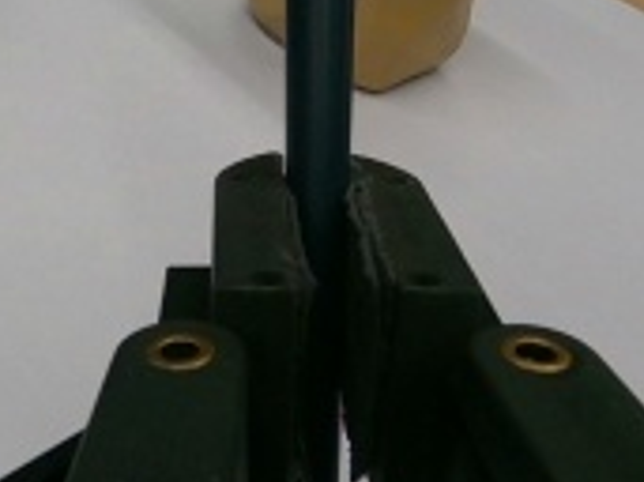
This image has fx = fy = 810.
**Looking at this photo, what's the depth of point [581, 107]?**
12.8 inches.

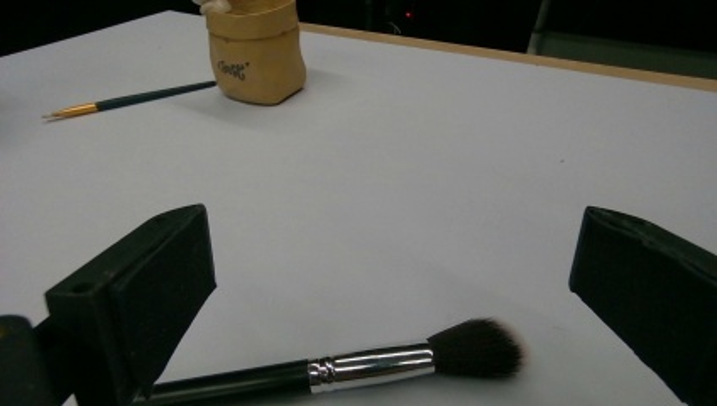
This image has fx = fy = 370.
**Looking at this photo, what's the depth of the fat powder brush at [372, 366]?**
5.2 inches.

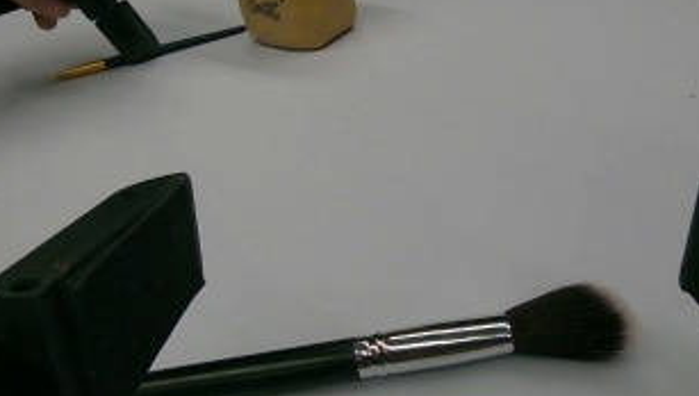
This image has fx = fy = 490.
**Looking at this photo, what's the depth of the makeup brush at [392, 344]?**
5.8 inches.

